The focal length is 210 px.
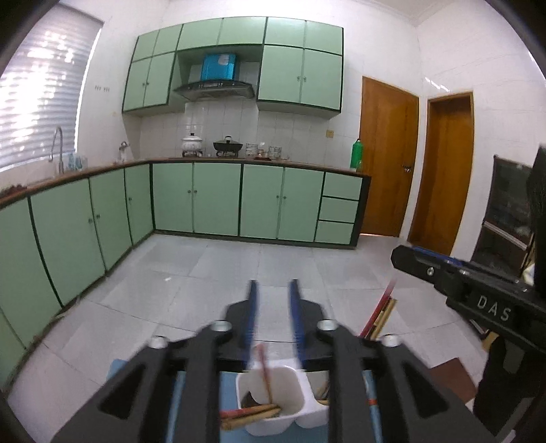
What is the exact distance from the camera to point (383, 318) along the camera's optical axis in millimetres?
211

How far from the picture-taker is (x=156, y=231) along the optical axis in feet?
6.544

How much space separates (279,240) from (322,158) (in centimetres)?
105.4

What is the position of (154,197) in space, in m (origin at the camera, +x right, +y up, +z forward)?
(-1.204, 0.351, 1.849)

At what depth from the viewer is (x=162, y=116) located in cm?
200.2

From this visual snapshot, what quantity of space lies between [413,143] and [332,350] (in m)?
2.960

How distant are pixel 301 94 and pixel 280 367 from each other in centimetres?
197.7

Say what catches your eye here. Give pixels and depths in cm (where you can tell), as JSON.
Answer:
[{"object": "white plastic two-compartment utensil holder", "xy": [292, 392], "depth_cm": 18.8}, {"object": "red-tipped chopstick", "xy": [264, 371]}]

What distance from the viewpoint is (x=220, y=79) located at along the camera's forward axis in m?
1.508

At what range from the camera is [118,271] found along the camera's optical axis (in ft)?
4.164

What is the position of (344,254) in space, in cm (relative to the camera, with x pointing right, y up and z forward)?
(69.2, -21.6, 194.8)

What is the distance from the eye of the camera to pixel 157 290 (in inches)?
46.74

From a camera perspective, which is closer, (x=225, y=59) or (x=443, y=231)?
(x=225, y=59)

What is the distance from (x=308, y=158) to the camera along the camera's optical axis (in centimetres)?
222.2

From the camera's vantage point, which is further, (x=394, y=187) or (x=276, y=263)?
(x=394, y=187)

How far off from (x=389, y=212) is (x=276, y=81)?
6.799ft

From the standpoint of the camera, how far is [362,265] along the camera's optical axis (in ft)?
5.789

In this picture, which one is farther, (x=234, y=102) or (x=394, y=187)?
(x=394, y=187)
